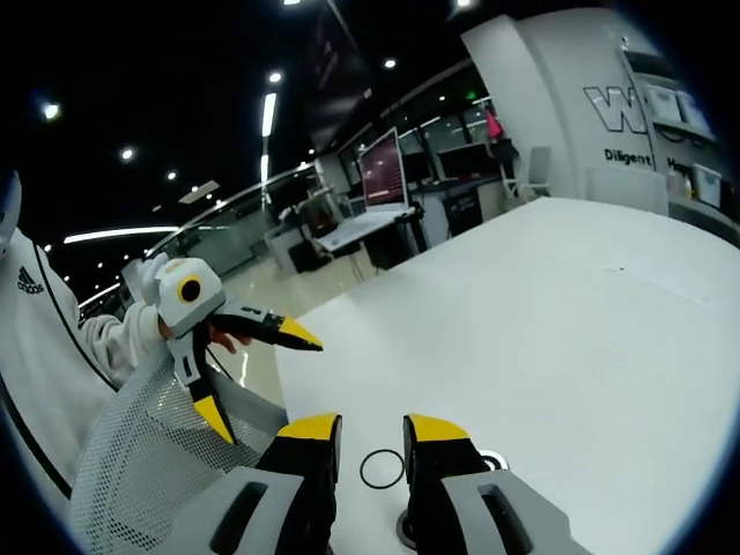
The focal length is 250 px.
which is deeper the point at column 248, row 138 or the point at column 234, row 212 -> the point at column 234, row 212
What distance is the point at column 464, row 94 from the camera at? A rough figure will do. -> 2.5 m
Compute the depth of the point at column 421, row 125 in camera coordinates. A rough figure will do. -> 3.5 m
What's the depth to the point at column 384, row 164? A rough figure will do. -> 0.7 m
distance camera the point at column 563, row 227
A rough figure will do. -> 0.5 m
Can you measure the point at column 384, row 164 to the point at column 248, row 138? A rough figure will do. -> 3.7 m
